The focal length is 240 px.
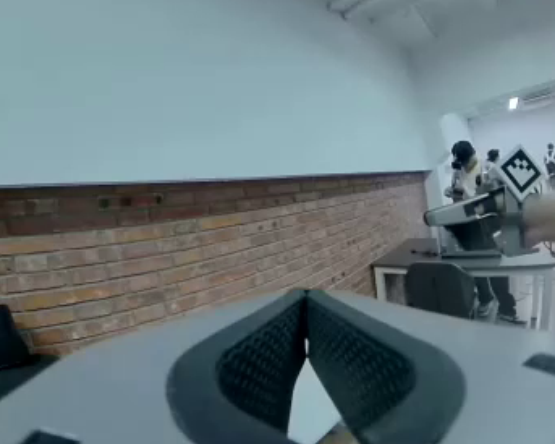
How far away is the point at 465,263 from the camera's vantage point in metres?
1.31

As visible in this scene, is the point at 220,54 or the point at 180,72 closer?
the point at 180,72

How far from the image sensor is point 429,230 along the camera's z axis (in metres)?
2.76

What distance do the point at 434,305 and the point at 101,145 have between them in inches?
74.38

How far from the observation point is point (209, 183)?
3.349ft

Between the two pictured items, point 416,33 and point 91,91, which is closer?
point 91,91

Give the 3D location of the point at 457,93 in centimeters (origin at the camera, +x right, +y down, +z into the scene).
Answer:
(220.5, -149.4, 225.7)

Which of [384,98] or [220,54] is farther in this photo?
[384,98]

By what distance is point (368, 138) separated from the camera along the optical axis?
1625mm

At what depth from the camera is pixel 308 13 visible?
1266 mm

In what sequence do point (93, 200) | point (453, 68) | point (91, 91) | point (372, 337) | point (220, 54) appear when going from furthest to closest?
point (453, 68) > point (220, 54) > point (93, 200) > point (91, 91) > point (372, 337)

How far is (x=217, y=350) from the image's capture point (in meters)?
0.07

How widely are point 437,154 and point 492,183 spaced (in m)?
2.91

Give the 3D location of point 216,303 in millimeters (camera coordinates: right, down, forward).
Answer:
(-258, 348, 1029)

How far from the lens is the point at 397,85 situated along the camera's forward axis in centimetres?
214.6

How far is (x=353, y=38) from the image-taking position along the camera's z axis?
1.63m

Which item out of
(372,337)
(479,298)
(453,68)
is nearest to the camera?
(372,337)

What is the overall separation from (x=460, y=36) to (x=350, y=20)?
5.821 feet

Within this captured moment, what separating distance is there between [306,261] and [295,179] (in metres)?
0.47

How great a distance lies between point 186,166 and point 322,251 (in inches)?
37.26

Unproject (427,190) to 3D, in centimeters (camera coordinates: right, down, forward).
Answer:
(188.5, -34.0, 273.3)

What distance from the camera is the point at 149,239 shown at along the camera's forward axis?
0.87 m

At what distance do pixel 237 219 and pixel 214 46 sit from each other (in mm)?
772
